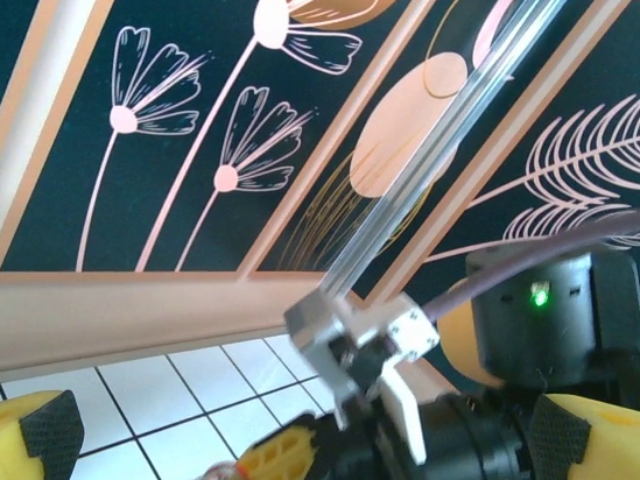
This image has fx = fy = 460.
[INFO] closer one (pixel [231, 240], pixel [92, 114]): Pixel [92, 114]
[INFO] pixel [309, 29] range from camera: 18.0 inches
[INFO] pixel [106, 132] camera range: 14.7 inches
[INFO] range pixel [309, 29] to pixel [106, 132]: 8.6 inches
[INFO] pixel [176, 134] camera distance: 16.7 inches
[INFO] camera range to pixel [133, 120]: 15.1 inches
